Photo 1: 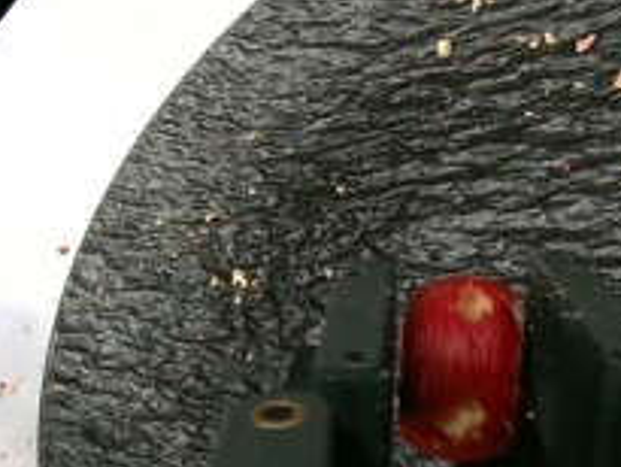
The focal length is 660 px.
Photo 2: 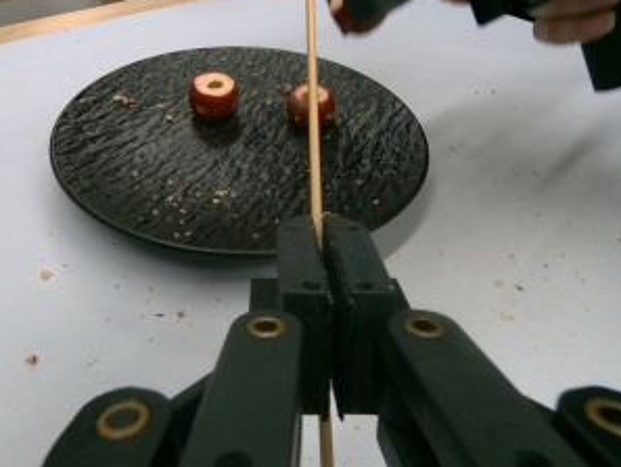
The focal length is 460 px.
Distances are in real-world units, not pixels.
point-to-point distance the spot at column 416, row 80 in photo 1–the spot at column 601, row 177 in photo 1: 6.3 cm
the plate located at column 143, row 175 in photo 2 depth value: 23.1 cm
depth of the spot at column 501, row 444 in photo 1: 9.0 cm
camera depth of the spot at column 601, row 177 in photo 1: 12.2 cm
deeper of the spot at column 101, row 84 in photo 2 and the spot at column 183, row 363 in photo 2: The spot at column 101, row 84 in photo 2
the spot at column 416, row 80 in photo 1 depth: 17.0 cm
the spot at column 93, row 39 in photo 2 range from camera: 36.7 cm
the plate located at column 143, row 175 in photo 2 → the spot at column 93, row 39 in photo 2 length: 21.4 cm
